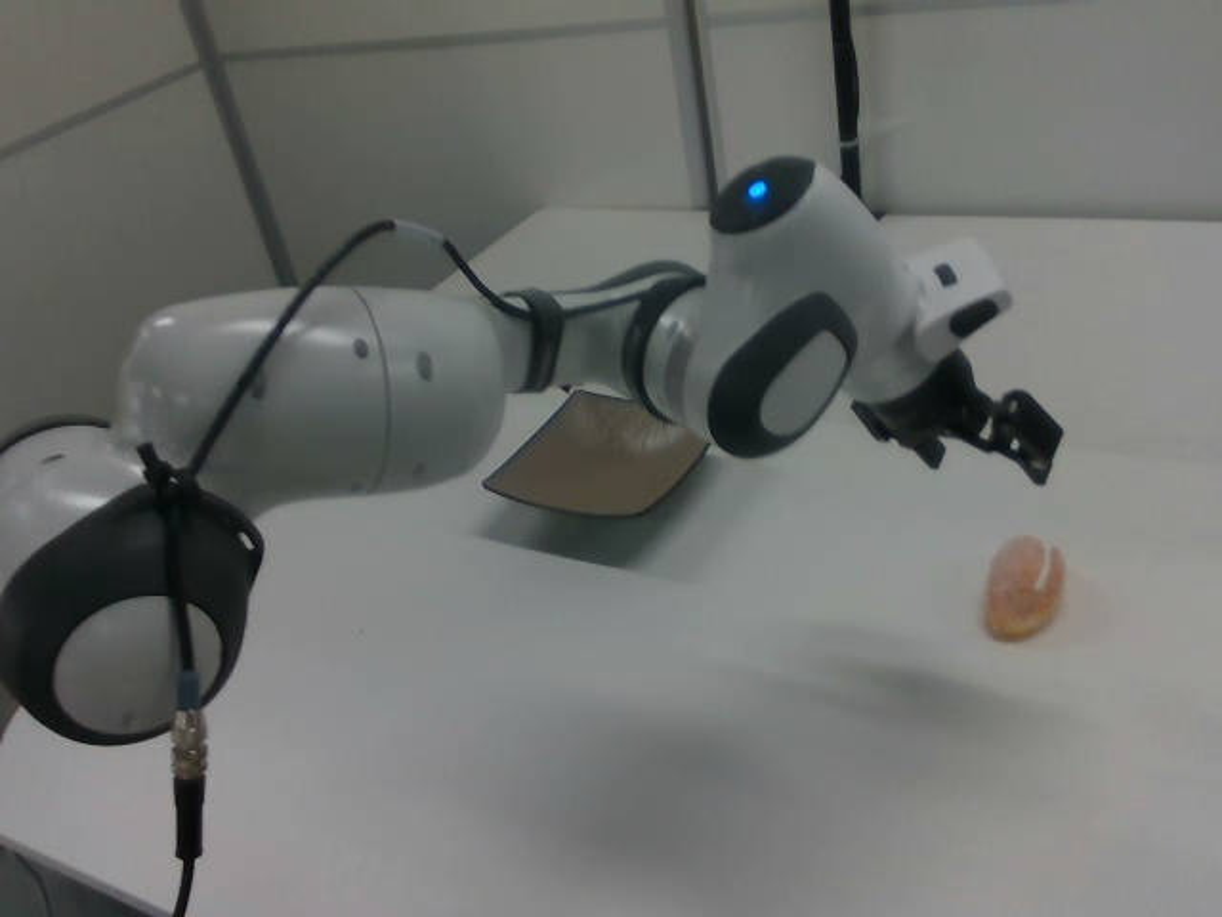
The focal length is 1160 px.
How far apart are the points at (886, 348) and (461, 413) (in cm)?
30.7
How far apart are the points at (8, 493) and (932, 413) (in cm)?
57.5
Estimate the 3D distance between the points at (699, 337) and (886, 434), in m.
0.279
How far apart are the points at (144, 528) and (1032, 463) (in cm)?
62.9
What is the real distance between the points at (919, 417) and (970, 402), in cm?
4.1
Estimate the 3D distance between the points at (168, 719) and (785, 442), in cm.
39.1
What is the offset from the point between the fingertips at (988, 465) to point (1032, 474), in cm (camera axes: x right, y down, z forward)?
1.7, 0.7, -4.9
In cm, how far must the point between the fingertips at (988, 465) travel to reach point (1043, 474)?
5.5
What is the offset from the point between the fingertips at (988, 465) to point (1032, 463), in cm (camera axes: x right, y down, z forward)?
1.4, -0.2, -5.7
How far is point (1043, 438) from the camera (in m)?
0.834
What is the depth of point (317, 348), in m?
0.552
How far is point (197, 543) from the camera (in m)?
0.509
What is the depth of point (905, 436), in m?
0.895
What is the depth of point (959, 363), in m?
0.806
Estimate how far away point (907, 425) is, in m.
0.823
